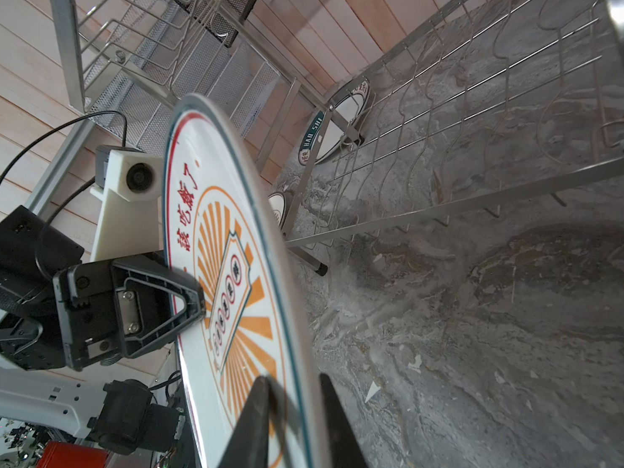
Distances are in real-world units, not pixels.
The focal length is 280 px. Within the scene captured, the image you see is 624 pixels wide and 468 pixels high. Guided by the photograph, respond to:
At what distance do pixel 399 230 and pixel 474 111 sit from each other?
151mm

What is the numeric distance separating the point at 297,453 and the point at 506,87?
362 mm

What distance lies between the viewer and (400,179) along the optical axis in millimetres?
379

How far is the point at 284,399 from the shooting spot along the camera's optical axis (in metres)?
0.070

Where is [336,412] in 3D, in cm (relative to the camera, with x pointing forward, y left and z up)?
(6.7, -0.5, -3.9)

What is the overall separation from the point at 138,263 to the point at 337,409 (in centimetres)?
17.8

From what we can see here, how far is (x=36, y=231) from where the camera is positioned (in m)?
0.213

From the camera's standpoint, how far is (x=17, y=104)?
22.00 inches

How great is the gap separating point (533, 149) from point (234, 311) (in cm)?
28.0

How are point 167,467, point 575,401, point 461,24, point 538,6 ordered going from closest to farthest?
point 575,401 < point 538,6 < point 461,24 < point 167,467

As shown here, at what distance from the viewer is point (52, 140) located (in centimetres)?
58.7

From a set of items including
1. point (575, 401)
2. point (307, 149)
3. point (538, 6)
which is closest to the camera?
point (575, 401)

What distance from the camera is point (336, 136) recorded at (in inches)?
22.85

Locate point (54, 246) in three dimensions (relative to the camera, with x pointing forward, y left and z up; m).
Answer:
(0.220, 0.214, -0.010)

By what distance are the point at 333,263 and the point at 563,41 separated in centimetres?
32.2

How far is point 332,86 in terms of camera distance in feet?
2.547

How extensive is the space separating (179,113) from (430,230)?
258 millimetres

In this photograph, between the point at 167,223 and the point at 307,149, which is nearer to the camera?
the point at 167,223

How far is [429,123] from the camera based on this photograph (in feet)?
1.256

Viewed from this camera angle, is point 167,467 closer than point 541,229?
No

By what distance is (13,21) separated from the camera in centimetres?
53.6

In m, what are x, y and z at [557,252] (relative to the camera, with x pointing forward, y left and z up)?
(0.211, -0.172, -0.012)
